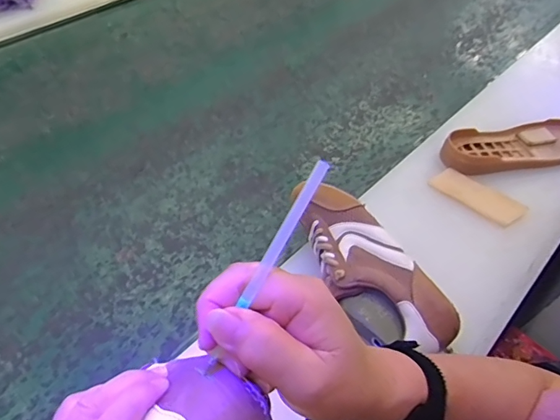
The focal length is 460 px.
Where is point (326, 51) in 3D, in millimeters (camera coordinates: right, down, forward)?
(104, -357, 1055)

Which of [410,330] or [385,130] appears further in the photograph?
[385,130]

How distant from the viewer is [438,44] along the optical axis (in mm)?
1124

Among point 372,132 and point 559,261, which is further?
point 559,261

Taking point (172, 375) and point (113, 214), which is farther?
point (113, 214)

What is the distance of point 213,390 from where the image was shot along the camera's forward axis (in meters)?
0.226

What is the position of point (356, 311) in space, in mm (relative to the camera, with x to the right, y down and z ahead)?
(81, 108, 489)

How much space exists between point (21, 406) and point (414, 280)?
1.468 feet

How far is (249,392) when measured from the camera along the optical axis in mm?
231

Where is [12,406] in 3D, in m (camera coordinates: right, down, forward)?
(-0.294, 0.215, 0.494)

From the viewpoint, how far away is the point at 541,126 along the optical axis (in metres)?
0.784

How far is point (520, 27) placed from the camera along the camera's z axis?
1187mm

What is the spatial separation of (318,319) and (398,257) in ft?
0.976

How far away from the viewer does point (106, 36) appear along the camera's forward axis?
1101 mm

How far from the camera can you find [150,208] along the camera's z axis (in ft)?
2.322

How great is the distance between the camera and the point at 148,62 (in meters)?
0.982

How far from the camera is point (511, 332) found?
843 millimetres

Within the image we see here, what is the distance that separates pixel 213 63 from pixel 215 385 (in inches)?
34.44

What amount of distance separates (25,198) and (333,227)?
1.584ft

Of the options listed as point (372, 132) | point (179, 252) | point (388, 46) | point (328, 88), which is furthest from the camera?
point (388, 46)

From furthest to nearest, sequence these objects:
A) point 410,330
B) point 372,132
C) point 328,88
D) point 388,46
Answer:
point 388,46
point 328,88
point 372,132
point 410,330

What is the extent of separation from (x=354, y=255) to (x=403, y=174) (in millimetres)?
244

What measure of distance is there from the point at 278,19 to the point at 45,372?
941 mm
